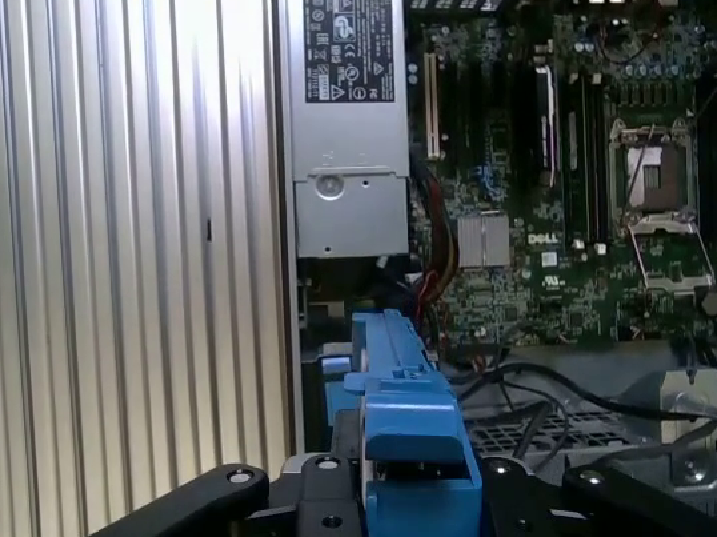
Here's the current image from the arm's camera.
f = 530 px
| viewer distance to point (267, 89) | 47.3 cm. |
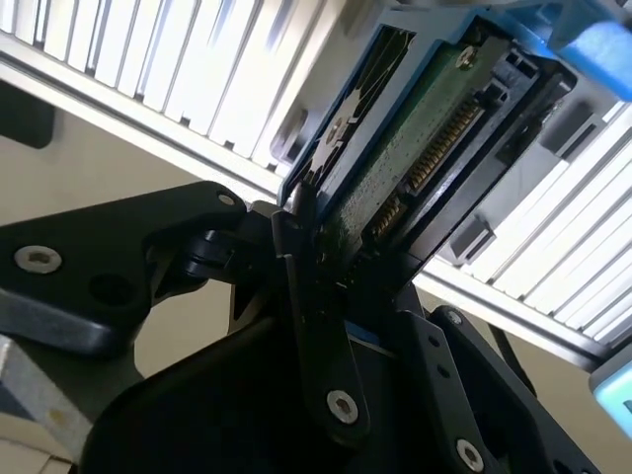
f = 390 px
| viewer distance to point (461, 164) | 9.8 cm. |
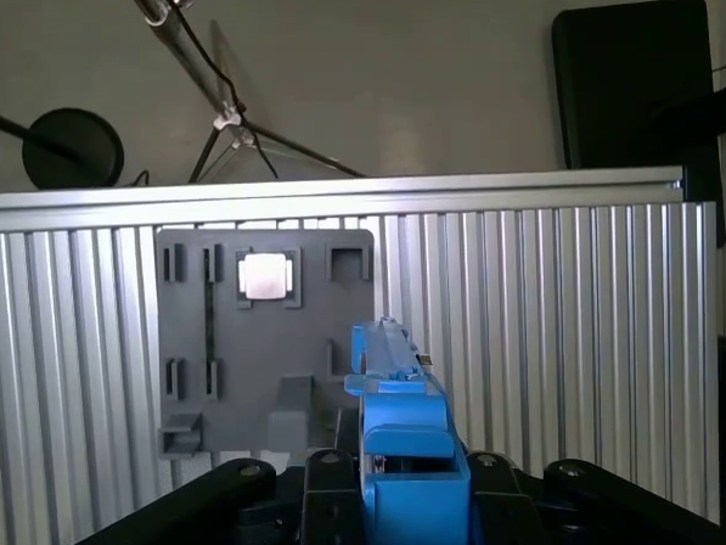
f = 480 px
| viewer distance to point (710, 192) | 52.2 cm. |
